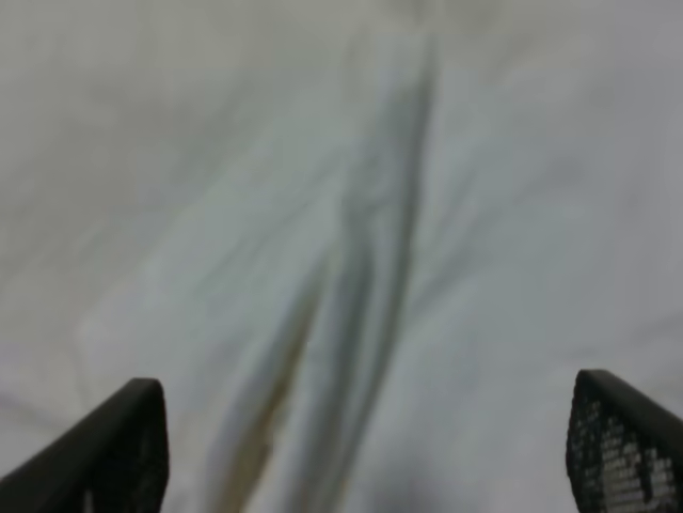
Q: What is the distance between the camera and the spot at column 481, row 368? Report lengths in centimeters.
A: about 20.3 cm
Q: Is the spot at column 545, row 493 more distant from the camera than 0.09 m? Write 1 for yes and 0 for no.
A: 1
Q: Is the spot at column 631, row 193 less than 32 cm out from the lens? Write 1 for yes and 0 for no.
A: 1
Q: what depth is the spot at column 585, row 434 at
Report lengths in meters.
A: about 0.113 m
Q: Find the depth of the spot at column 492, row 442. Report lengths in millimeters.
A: about 202 mm
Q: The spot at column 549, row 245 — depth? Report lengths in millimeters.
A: about 202 mm
